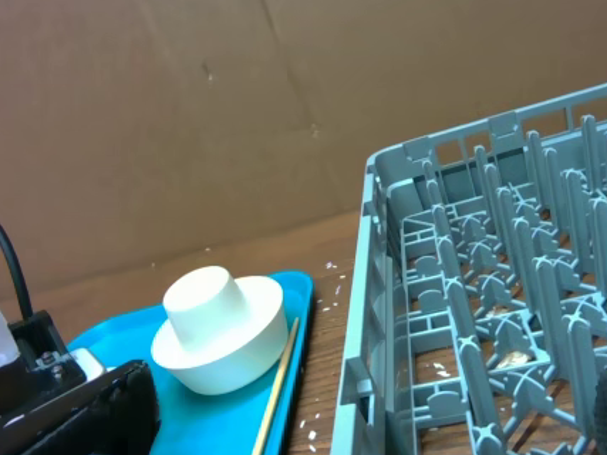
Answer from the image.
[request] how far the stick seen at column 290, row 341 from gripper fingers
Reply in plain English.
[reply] Close to 32.4 centimeters.
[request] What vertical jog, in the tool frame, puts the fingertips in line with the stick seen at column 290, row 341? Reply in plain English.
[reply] You'd move 19.4 centimeters down.
